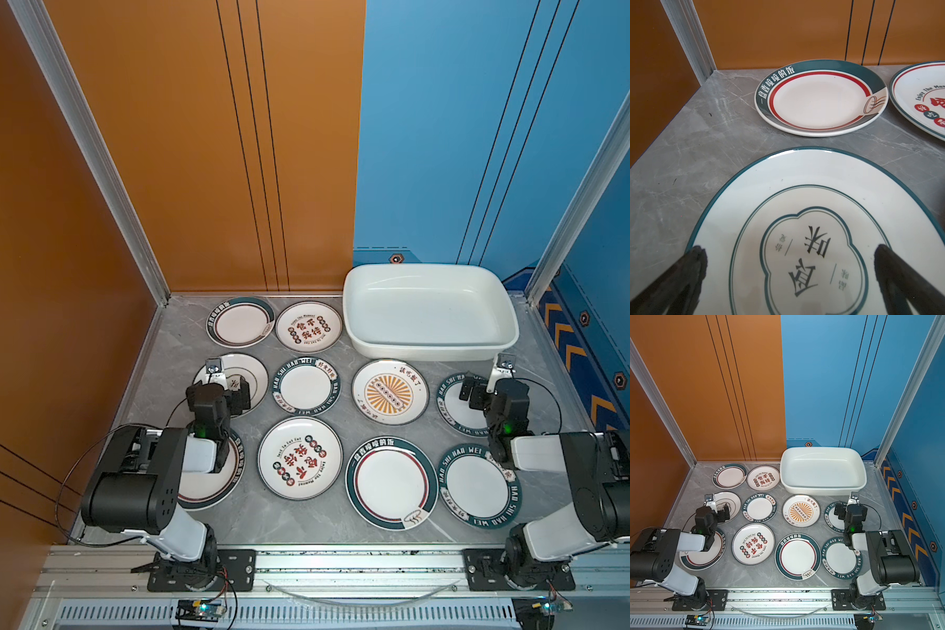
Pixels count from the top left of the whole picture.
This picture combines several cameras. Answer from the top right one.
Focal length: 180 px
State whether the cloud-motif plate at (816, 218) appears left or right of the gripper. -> right
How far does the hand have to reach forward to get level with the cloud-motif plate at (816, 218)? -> about 6.6cm
